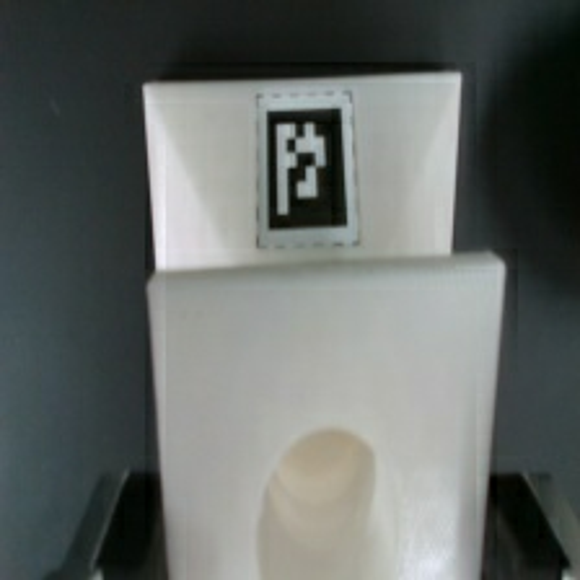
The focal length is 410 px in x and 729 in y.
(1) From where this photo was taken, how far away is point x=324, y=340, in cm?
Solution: 8.2
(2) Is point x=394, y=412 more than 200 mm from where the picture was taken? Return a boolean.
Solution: false
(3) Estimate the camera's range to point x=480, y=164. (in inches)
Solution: 5.0
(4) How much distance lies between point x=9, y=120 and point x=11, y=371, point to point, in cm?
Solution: 4.5
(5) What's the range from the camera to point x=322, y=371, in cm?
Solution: 8.3
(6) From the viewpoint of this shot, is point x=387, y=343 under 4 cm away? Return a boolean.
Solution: false
